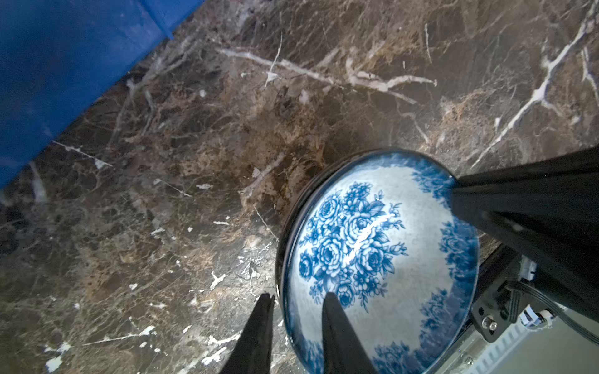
The axial distance from the jaws to the blue-floral bowl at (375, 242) is 5 centimetres.
Seen from the wrist camera, the blue-floral bowl is offset from the fingertips by 6 centimetres right.
